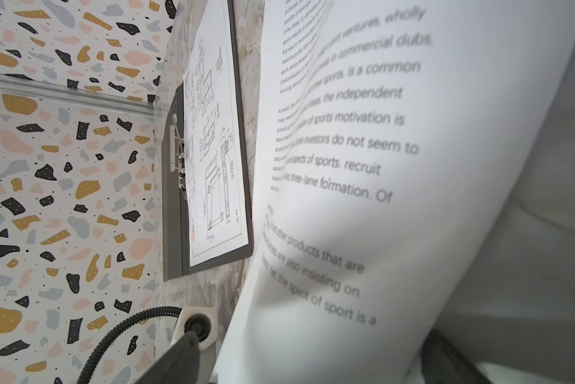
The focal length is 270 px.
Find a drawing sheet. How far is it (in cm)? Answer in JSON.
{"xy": [218, 234], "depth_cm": 28.2}
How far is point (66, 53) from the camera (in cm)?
63.8
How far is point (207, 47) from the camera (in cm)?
34.1
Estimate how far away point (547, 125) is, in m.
0.07
